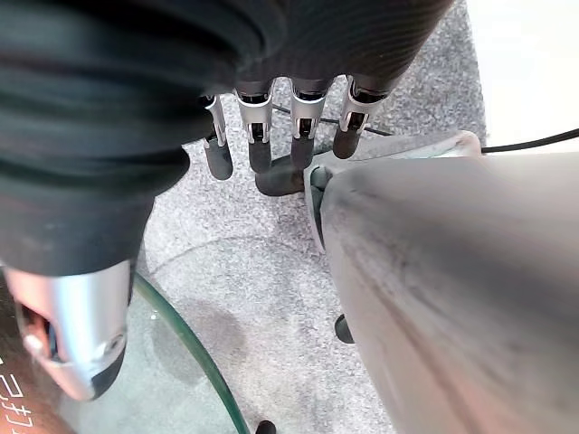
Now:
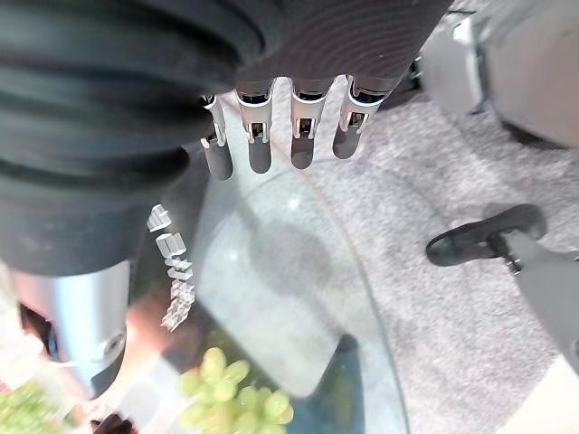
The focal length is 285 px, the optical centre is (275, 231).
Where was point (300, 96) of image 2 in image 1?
on the gripper
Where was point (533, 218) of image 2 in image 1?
hidden
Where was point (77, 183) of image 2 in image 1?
on the gripper
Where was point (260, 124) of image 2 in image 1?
on the gripper
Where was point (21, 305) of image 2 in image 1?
on the gripper
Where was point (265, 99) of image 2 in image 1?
on the gripper
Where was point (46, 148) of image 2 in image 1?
on the gripper
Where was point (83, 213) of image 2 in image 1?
on the gripper
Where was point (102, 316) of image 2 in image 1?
on the gripper
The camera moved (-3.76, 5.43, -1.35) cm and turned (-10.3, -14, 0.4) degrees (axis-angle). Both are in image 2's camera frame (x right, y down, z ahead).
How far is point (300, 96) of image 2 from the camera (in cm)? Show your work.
In image 1: it moves with the camera, so can't triangulate
Estimated depth ≈ 13.0 cm
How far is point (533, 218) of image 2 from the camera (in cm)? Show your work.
In image 1: hidden, so can't triangulate
Estimated depth ≈ 51.0 cm
